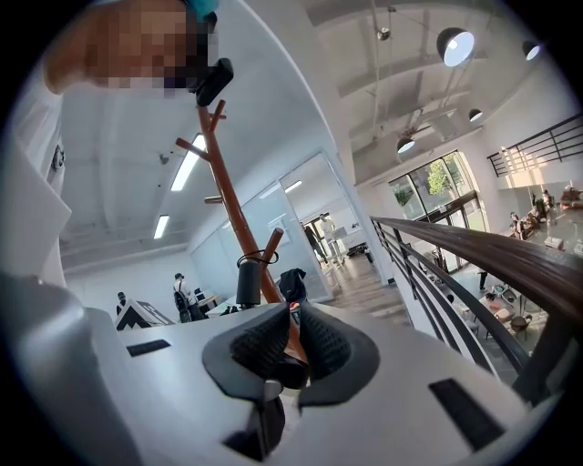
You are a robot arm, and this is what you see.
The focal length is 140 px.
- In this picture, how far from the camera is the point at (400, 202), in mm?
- 4122 mm
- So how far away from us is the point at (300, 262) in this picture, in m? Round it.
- 2.45 m
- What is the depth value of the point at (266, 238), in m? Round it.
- 2.69 m
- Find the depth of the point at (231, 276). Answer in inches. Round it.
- 132 in
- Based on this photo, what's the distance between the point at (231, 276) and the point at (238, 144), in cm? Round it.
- 319 cm
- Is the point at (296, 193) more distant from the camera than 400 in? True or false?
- False
